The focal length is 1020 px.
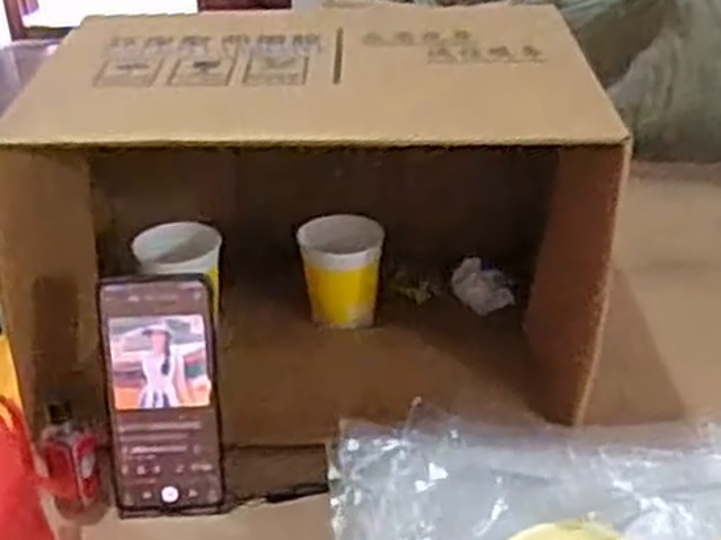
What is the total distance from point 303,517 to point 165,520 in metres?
0.096

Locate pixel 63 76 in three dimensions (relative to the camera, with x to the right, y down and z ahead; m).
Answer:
(-0.215, -0.141, 0.742)

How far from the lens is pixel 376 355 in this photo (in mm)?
862

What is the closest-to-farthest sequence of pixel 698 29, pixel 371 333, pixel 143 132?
pixel 143 132, pixel 371 333, pixel 698 29

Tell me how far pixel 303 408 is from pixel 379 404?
0.062m

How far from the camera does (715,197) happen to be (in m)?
1.237

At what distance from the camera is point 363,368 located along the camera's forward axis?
0.850 meters

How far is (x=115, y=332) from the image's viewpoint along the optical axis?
0.680m

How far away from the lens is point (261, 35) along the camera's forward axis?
828 millimetres

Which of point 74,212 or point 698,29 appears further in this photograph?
point 698,29

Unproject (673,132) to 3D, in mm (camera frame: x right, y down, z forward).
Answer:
(384, -169, 1263)

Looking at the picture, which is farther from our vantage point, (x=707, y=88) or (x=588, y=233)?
(x=707, y=88)

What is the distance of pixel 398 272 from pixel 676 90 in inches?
19.92

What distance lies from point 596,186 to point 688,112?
0.616 m

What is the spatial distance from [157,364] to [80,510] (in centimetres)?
12.5

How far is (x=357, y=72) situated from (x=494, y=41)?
0.422 ft

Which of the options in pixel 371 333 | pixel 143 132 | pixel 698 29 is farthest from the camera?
pixel 698 29

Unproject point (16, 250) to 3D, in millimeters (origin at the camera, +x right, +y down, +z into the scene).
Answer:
(-236, -13, 697)

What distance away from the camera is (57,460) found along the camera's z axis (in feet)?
2.279

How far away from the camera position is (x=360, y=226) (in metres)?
0.877

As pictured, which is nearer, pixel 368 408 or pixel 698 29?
pixel 368 408

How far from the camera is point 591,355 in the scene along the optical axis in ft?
2.419

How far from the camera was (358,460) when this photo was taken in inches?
25.74
